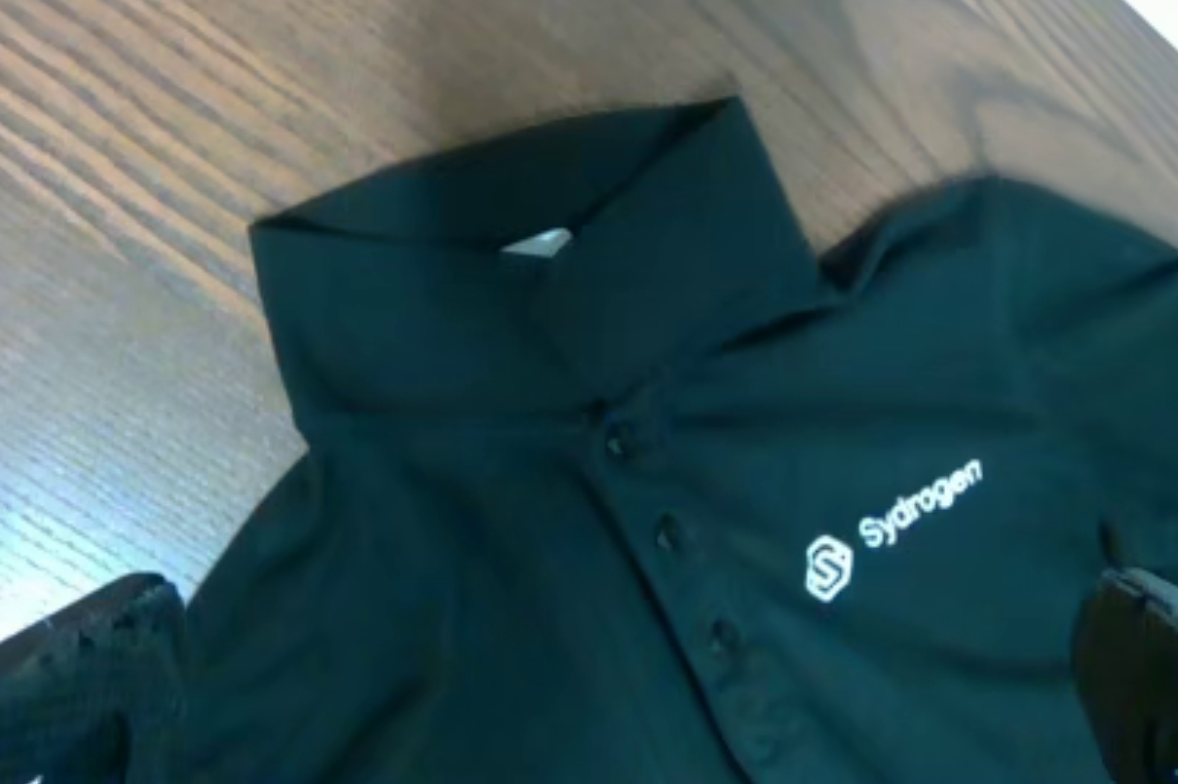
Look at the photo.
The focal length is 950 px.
the fabric located at (682, 542) z-depth	14 inches.
the collar located at (682, 267) width	4 inches.
the sleeve located at (1138, 317) depth estimate	17 inches.
length estimate for the collar located at (682, 267)	8 inches.
the white tag located at (542, 244) depth (from camera)	14 inches.
